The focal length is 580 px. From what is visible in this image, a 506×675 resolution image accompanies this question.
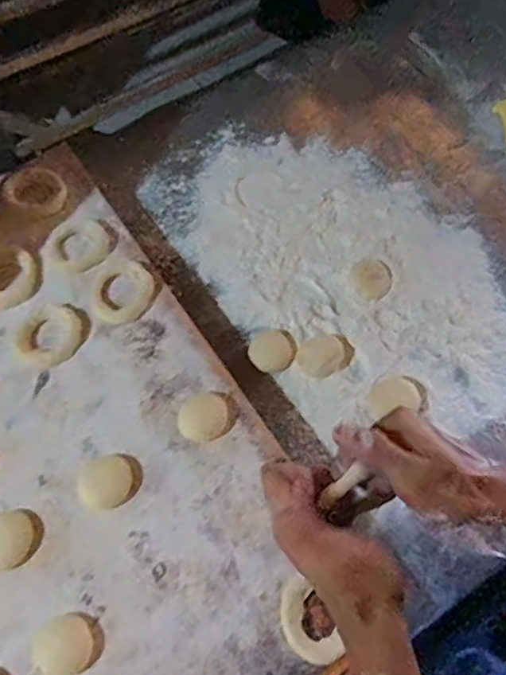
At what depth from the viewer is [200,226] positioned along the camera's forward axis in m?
0.664

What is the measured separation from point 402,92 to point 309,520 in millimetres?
598

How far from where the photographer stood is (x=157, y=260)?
64.3cm

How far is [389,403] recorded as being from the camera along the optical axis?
56.2cm

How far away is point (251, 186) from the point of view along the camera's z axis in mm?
686

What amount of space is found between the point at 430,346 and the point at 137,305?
0.974ft

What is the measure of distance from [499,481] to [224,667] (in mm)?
253

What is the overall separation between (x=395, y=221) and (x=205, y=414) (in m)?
0.311

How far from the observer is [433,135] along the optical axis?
0.701m

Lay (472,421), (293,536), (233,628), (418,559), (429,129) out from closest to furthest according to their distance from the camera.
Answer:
(293,536), (233,628), (418,559), (472,421), (429,129)

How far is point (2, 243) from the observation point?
61.7cm

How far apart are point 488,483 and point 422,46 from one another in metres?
0.608

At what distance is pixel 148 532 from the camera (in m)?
0.487

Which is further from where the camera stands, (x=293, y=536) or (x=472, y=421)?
(x=472, y=421)

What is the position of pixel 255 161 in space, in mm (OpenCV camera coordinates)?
(4, -210, 702)

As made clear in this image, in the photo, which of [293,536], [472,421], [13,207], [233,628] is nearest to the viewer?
[293,536]

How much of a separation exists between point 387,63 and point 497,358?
418mm

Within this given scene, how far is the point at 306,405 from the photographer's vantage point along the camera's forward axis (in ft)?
1.873

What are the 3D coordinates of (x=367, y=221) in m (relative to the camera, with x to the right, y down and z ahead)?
(0.129, -0.130, 0.653)

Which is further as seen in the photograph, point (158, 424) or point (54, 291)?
point (54, 291)

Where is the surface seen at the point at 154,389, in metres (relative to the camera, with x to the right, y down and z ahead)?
(-0.091, 0.049, 0.544)

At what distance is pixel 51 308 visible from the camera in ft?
1.914

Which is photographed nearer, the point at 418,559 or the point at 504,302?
the point at 418,559
